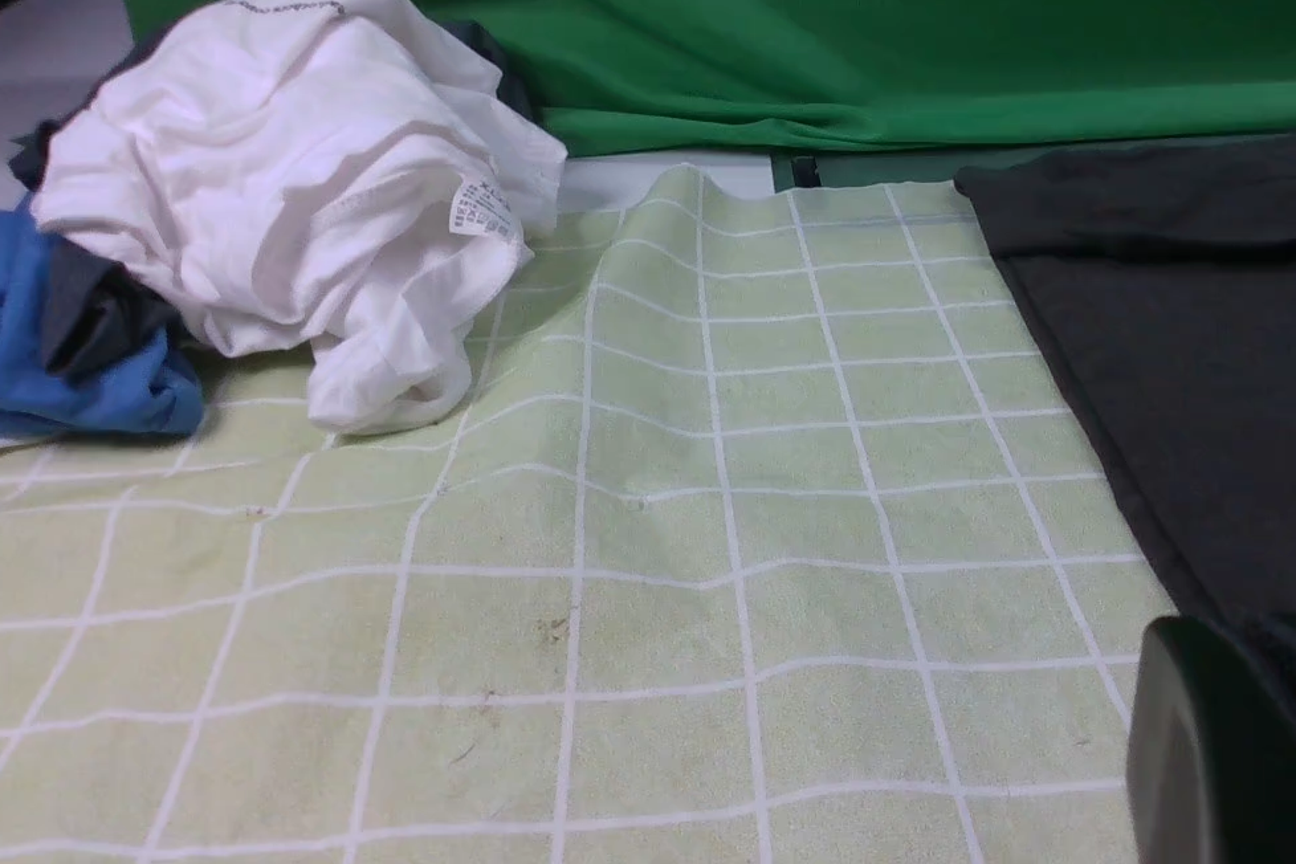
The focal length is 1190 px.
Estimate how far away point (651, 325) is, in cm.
46.2
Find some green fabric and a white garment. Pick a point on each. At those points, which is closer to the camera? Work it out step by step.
Green fabric: pixel (774, 27), depth ~ 61.5 cm
White garment: pixel (304, 172), depth ~ 42.6 cm
Compare the depths: 42.6 < 61.5
Closer to the camera: white garment
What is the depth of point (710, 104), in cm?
62.9
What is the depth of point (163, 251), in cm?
43.5
